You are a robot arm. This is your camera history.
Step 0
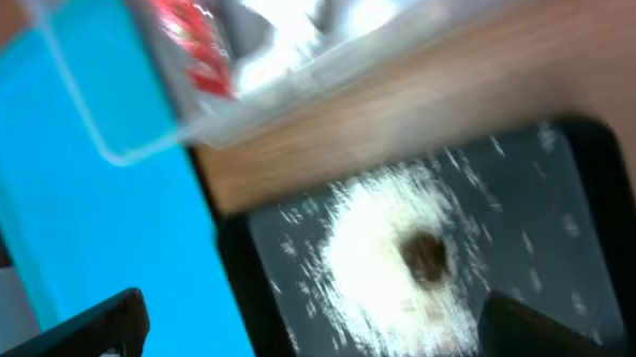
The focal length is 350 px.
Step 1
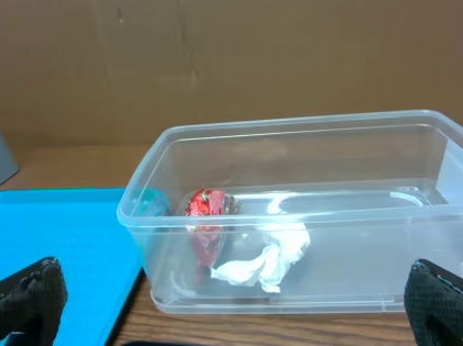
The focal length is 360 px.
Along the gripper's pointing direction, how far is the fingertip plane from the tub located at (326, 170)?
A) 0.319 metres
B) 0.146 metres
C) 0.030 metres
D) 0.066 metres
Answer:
A)
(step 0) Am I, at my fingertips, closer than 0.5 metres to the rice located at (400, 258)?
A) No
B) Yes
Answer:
B)
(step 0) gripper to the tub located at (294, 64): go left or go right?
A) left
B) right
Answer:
A)
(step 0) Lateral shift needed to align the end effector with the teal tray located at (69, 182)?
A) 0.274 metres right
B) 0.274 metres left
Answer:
B)
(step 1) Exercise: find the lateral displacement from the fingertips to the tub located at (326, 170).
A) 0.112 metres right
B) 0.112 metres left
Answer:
A)
